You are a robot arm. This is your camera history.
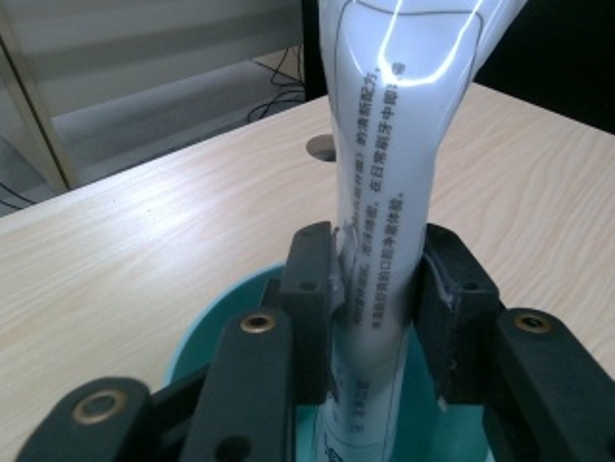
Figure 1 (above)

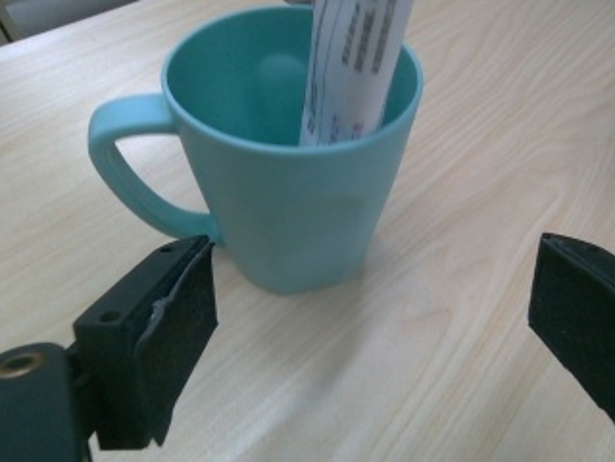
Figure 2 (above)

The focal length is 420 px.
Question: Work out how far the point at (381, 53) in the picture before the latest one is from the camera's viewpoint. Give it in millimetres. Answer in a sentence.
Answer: The point at (381, 53) in the picture before the latest one is at a depth of 68 mm.

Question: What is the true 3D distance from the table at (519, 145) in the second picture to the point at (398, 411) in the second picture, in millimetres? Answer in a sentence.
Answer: A straight line from the table at (519, 145) in the second picture to the point at (398, 411) in the second picture would be 195 mm long.

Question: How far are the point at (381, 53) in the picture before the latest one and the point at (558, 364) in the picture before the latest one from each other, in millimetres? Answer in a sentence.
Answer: The vector from the point at (381, 53) in the picture before the latest one to the point at (558, 364) in the picture before the latest one has a length of 56 mm.

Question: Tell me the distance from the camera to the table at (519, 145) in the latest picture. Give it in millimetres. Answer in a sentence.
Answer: In camera coordinates, the table at (519, 145) in the latest picture has a depth of 271 mm.

